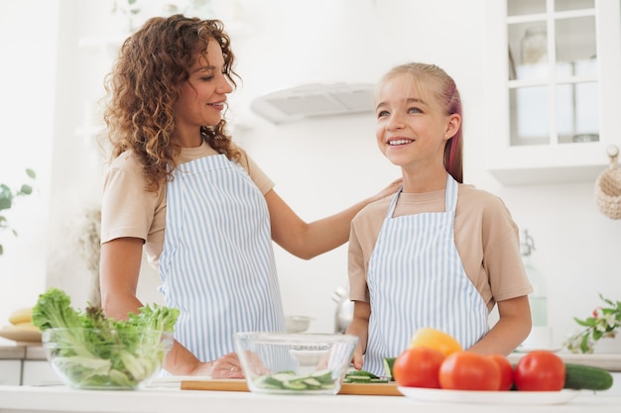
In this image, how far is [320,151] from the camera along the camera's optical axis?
2.92 metres

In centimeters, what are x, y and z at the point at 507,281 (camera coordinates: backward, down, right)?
(-142, 13, 35)

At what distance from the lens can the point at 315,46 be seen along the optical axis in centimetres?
262

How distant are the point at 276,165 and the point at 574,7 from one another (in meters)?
1.17

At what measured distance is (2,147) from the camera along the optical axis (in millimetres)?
3195

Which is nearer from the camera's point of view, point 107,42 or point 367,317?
point 367,317

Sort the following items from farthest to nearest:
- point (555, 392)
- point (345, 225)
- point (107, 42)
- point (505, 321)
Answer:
point (107, 42) > point (345, 225) > point (505, 321) > point (555, 392)

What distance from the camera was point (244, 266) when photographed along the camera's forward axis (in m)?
1.62

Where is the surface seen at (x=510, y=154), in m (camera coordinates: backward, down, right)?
(-2.38, -0.16, 0.59)

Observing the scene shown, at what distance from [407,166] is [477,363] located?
0.77 m

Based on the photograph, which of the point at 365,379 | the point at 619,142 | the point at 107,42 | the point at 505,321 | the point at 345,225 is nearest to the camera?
the point at 365,379

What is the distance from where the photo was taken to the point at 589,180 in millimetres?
2564

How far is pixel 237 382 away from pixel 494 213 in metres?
0.65

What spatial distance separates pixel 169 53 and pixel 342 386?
90 centimetres

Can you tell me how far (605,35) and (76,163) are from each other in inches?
79.9

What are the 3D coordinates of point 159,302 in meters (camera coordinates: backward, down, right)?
(-3.02, 0.36, -0.57)

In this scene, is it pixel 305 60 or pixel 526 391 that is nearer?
pixel 526 391

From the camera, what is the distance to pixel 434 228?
1483 mm

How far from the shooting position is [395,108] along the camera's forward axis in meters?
1.55

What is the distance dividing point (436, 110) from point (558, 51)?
3.34ft

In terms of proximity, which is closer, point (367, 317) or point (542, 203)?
point (367, 317)

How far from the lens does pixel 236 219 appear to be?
1.65 metres

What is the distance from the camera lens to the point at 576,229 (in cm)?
258
